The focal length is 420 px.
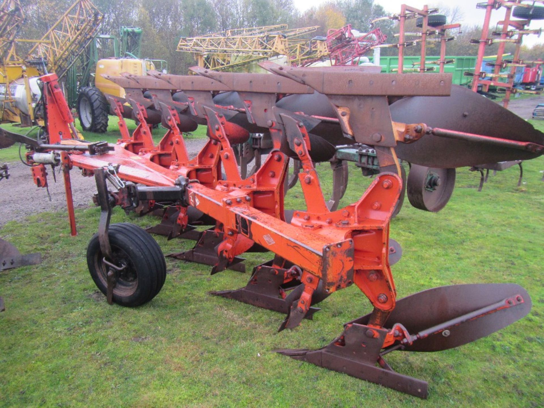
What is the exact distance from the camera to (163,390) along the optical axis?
98.7 inches

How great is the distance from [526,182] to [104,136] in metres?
10.9

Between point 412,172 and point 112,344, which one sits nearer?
point 112,344

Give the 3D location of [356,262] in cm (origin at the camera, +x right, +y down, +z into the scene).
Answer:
(51, 35, 253)

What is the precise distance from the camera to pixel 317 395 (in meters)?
2.46

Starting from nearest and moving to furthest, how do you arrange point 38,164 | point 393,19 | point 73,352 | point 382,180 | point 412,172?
1. point 382,180
2. point 73,352
3. point 412,172
4. point 38,164
5. point 393,19

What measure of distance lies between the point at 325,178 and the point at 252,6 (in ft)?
86.4

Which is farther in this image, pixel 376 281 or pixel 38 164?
pixel 38 164

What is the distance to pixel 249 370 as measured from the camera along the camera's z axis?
8.82 feet

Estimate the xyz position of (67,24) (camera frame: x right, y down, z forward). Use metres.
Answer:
(-6.29, -5.52, 12.82)

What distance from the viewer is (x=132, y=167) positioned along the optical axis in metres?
4.36

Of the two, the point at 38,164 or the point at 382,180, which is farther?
the point at 38,164

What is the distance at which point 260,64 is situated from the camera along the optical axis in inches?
125

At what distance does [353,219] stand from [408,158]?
0.73 meters

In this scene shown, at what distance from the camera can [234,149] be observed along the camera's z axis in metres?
6.78

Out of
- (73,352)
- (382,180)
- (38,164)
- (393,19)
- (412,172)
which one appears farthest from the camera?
(393,19)

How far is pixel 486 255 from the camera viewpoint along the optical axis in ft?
14.8

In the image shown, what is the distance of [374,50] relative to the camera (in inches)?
675

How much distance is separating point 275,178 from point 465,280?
2.08 m

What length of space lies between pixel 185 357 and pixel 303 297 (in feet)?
2.95

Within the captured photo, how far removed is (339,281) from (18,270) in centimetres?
334

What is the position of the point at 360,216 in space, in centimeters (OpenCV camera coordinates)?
(54, 8, 255)

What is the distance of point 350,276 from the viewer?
2447mm
